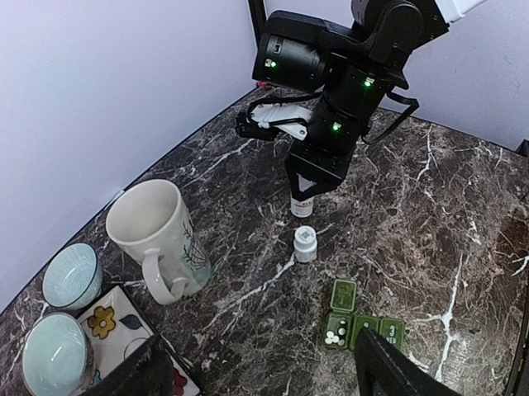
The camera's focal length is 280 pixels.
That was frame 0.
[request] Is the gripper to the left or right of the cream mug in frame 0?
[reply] Right.
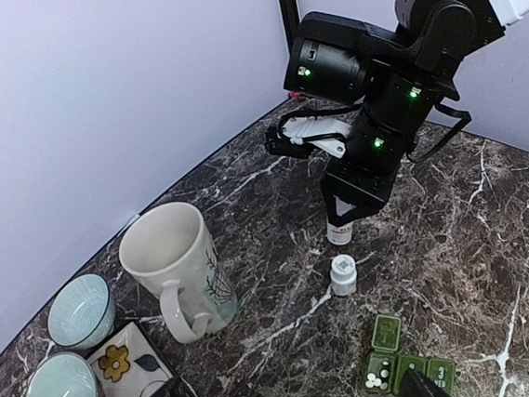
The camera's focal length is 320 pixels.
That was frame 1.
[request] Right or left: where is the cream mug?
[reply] Left.
